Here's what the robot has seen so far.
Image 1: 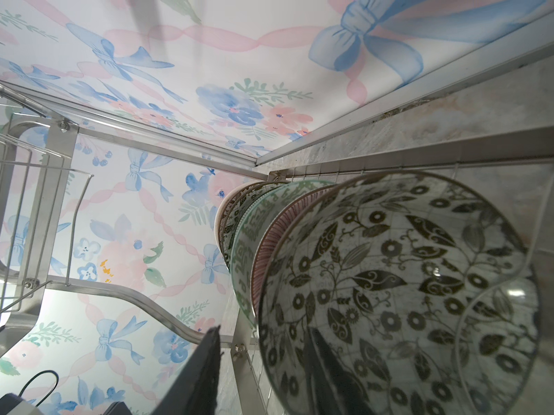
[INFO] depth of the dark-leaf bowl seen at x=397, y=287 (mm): 142
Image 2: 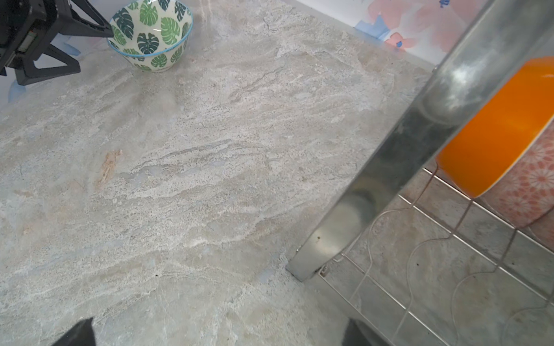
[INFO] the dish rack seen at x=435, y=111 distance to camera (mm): 123
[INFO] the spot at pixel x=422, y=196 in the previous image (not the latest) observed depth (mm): 112
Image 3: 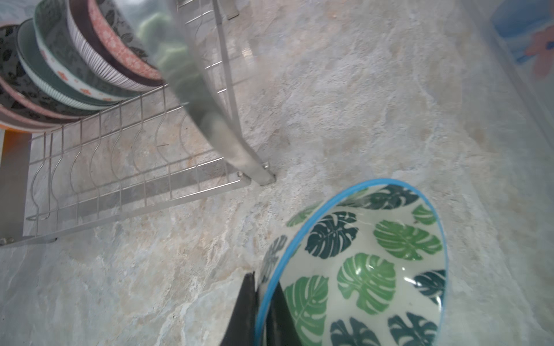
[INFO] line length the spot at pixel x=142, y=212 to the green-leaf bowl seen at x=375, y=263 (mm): 300
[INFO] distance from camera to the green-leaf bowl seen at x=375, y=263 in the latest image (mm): 133
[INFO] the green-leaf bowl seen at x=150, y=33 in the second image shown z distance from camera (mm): 394
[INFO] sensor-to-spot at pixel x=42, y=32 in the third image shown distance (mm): 205
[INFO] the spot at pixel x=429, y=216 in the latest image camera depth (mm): 120
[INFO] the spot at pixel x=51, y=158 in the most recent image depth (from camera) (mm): 366
